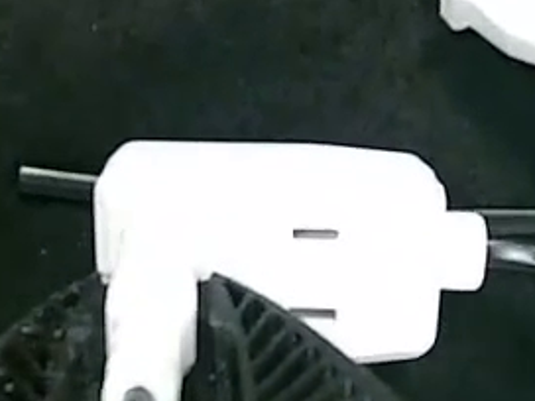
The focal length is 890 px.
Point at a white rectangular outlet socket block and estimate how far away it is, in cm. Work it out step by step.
Position in the image: (280, 256)
Opposite edges: (97, 228), (484, 267)
Size in pixels = √((484 - 97)² + (267 - 228)²) = 389 px
Physical size ≈ 5.5 cm
Distance = focal length × physical size / size in pixels = 890 × 5.5 / 389 = 12.6 cm
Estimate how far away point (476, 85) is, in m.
0.142
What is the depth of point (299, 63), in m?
0.140
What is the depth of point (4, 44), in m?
0.137
